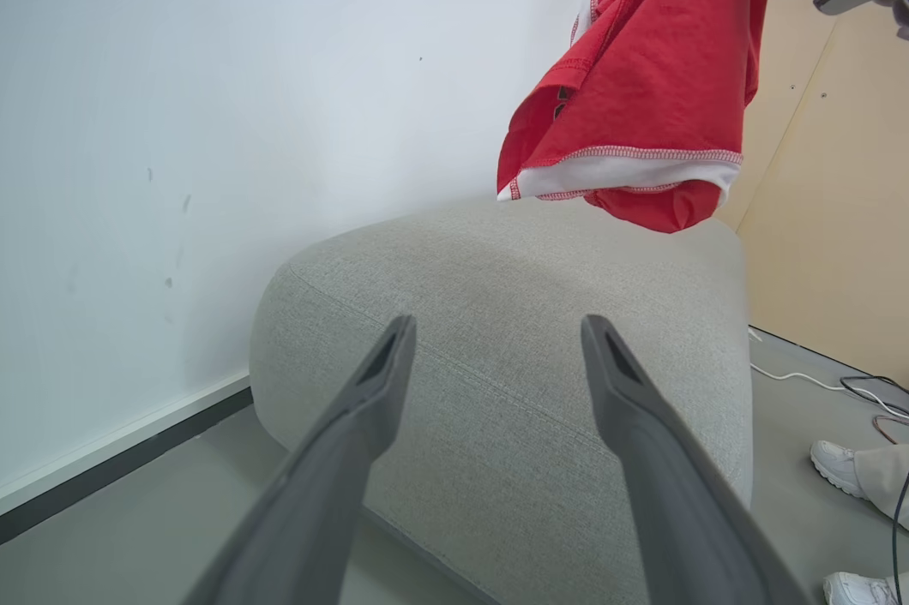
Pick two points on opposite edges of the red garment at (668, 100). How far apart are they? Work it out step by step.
Real span ~ 13.2 cm
Opposite edges: (545, 76), (742, 115)
Apparent span = sqrt((742 - 545)**2 + (115 - 76)**2) = 201 px
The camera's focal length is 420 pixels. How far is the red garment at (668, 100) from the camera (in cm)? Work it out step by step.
Distance = focal length * real span / apparent span = 420 * 13.2 / 201 = 27.6 cm
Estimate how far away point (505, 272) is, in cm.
49.9
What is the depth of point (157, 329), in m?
0.495
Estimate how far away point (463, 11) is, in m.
0.725
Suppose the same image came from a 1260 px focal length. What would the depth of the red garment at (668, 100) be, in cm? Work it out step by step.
Distance = focal length * real span / apparent span = 1260 * 13.2 / 201 = 82.7 cm
